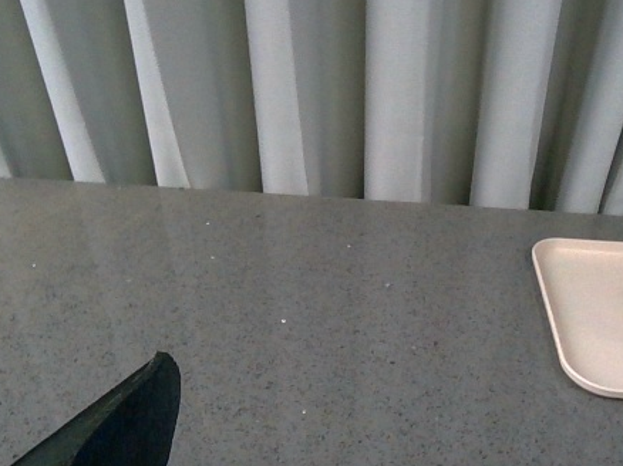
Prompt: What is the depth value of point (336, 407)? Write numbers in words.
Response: Forty-one centimetres.

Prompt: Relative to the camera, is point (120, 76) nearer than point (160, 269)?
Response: Nope.

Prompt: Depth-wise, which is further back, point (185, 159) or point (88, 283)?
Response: Point (185, 159).

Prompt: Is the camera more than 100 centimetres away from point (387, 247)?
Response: Nope.

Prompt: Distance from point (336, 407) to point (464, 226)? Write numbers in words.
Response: Thirty-one centimetres.

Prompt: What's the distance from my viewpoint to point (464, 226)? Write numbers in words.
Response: Sixty-four centimetres.

